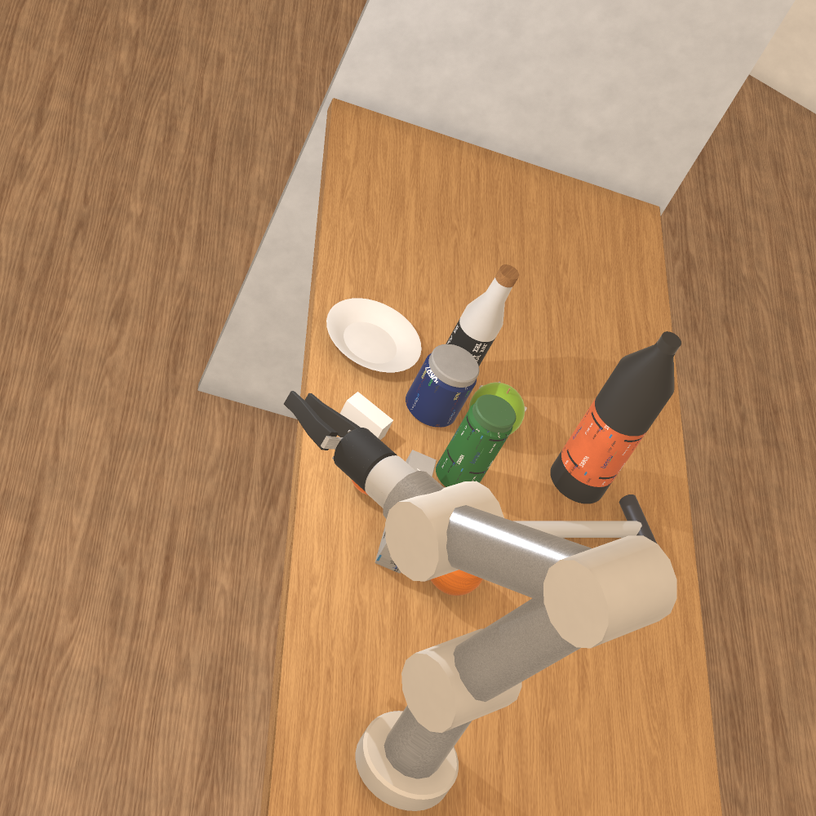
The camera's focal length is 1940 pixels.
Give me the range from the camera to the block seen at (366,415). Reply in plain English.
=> Looks like 2.76m.
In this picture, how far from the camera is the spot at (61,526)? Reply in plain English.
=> 3.46m from the camera.
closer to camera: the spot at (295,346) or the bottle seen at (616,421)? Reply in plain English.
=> The bottle seen at (616,421) is nearer.
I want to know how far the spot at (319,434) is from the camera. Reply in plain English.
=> About 2.35m.
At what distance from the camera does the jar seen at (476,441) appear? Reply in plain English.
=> About 2.70m.
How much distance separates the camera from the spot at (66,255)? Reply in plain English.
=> I'd estimate 3.94m.
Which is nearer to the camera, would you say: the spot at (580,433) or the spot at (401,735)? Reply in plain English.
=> That would be the spot at (401,735).
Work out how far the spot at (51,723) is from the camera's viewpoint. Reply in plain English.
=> It's roughly 3.18m from the lens.
